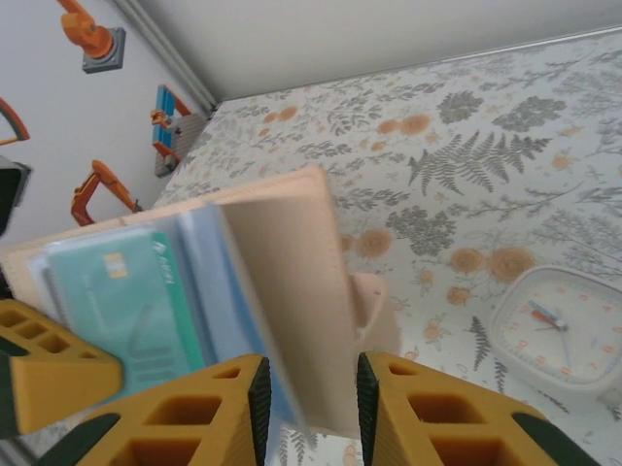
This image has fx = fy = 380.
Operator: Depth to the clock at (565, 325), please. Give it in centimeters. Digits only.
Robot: 28.2
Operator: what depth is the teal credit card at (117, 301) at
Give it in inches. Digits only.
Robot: 6.4
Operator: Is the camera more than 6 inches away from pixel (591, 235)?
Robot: yes
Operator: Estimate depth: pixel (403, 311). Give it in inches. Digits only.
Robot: 15.1
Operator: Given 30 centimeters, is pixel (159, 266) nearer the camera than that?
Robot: yes
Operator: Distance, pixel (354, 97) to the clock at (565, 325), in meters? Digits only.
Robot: 0.474
